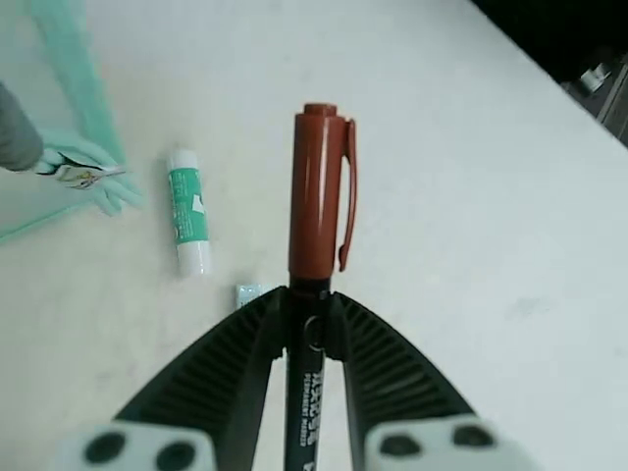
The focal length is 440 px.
**Need depth of the brown capped marker at (319, 196) from the camera. (Unit: mm) Leave out the unit.**
122

**the depth at the green-and-white glue stick at (188, 210)? (Unit: mm) Leave out the unit.**
281

**How far does the camera sit from pixel (2, 389)? (Unit: mm) Leave out the unit.**
250

